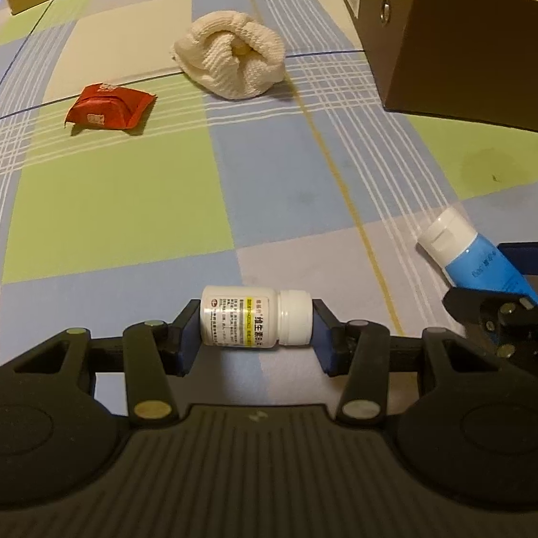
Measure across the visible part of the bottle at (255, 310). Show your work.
True size ≈ 2.5 cm
Opposite edges: (254, 347), (257, 287)
Size in pixels = sqrt((257 - 254)^2 + (347 - 287)^2) = 60 px
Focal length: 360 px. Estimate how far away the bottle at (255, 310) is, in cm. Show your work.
Distance from the camera = focal length * true size / size in pixels = 360 * 2.5 / 60 = 15.0 cm
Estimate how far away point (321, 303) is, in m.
0.147
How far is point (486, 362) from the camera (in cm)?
7.0
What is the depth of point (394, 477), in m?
0.042
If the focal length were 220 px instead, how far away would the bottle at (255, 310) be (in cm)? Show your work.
Distance from the camera = focal length * true size / size in pixels = 220 * 2.5 / 60 = 9.2 cm
